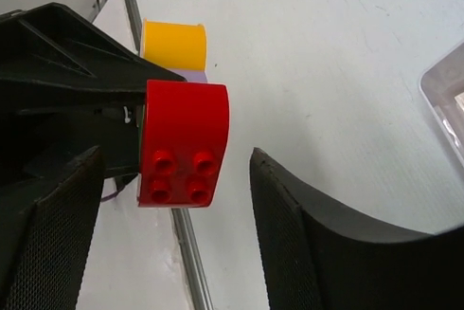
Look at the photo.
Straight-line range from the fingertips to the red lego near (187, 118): 0.7 inches.
